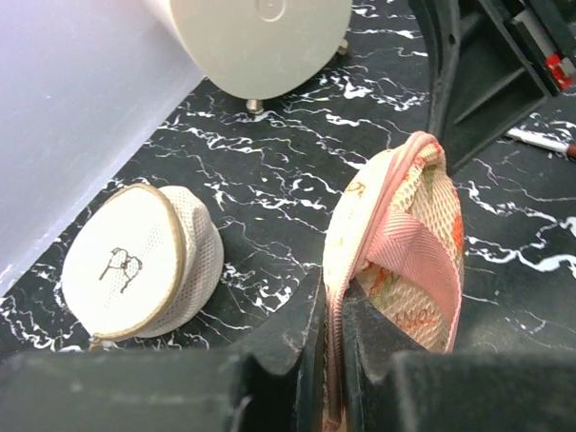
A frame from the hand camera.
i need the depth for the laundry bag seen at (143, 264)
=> about 40.8 centimeters
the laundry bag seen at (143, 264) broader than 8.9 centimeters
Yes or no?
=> yes
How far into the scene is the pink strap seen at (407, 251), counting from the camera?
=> about 15.3 centimeters
